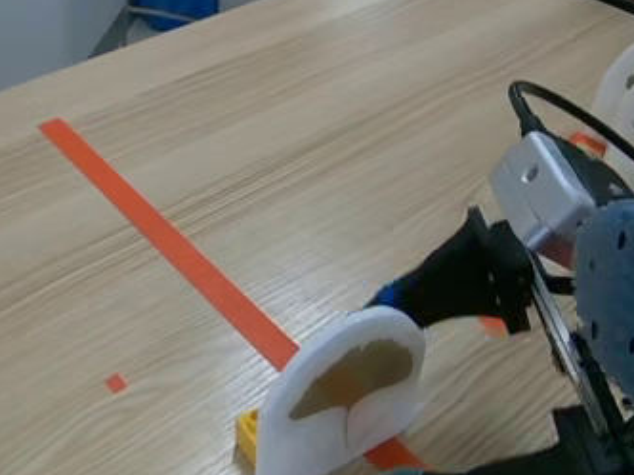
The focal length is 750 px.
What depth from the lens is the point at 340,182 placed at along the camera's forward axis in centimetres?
52.8

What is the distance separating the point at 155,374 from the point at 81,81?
302mm

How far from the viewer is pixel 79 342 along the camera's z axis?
0.404 metres

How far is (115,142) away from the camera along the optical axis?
0.537m

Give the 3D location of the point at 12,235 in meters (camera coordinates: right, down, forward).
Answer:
(-0.193, -0.001, 0.458)

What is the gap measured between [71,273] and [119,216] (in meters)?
0.057

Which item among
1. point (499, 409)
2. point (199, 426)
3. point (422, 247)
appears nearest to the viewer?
point (199, 426)

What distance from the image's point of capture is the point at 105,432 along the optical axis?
368 mm

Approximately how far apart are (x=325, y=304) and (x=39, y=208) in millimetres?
199

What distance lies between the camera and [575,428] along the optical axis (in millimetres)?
263

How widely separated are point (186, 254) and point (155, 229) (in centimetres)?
3.0

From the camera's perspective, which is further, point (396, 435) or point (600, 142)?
point (600, 142)

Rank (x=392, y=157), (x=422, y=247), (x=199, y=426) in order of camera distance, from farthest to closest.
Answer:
(x=392, y=157) > (x=422, y=247) > (x=199, y=426)

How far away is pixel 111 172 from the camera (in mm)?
513

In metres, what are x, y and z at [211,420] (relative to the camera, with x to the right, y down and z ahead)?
(-0.054, 0.092, 0.379)

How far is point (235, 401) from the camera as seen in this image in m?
0.390

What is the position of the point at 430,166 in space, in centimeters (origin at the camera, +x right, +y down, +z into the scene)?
(7.9, -5.1, 55.0)

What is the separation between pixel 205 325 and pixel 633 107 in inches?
12.24

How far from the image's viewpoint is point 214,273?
1.485ft

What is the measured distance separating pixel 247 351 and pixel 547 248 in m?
0.203

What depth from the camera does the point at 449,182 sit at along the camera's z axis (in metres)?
0.539

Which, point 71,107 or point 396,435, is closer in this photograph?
point 396,435

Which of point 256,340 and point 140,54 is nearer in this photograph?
point 256,340
